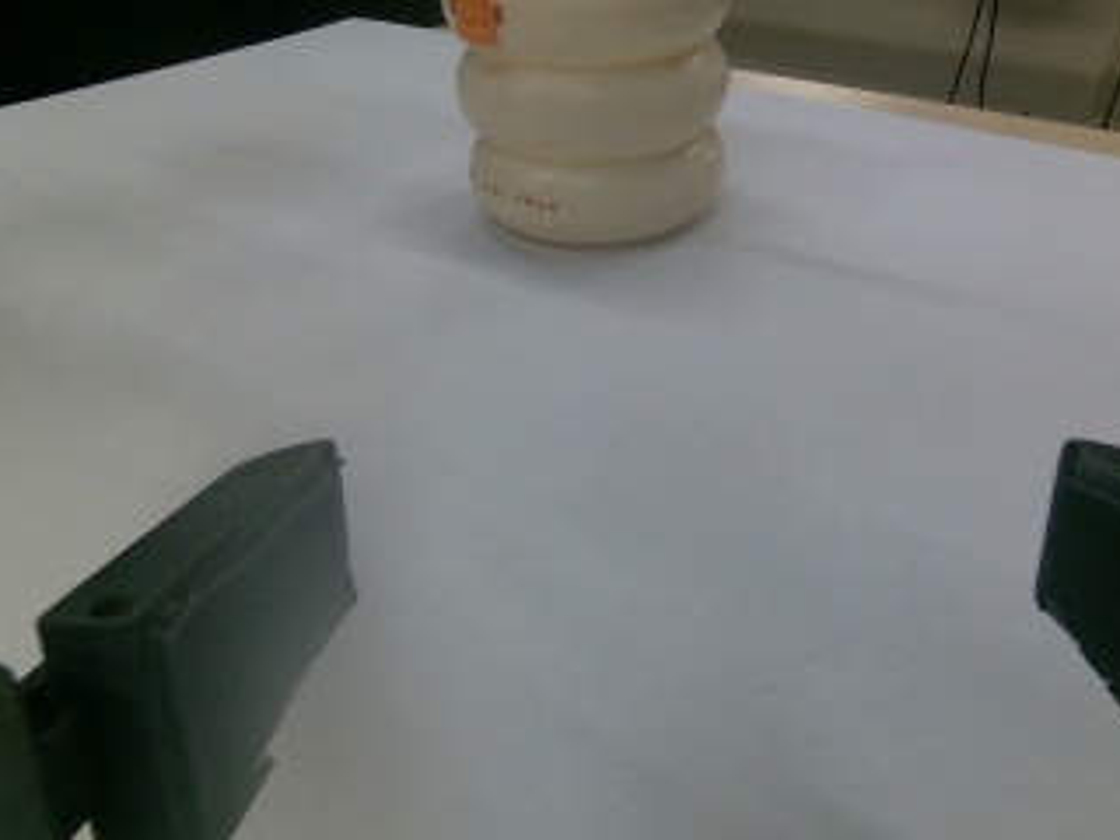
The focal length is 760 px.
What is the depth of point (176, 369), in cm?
23.8
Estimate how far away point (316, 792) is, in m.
0.134
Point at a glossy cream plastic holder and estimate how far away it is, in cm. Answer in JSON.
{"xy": [593, 78], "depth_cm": 24.9}
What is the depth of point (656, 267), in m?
0.277
